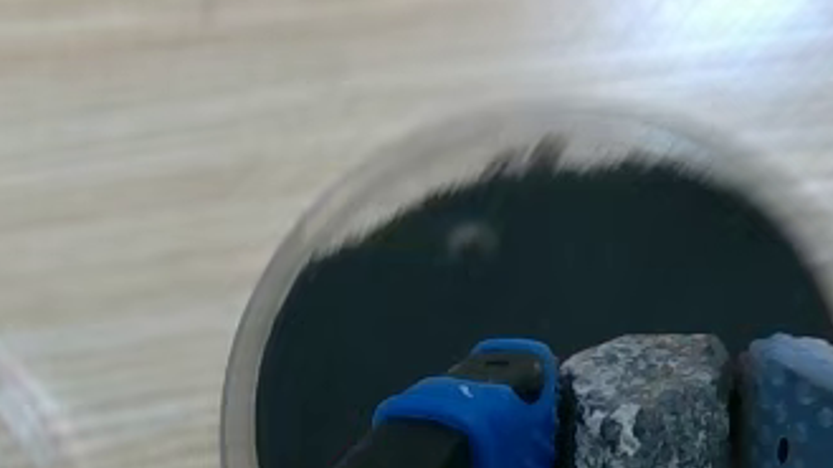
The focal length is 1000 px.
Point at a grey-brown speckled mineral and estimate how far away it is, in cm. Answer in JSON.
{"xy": [641, 395], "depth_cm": 13.9}
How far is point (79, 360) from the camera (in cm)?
14.2
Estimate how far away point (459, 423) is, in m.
0.118
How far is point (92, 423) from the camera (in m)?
0.143
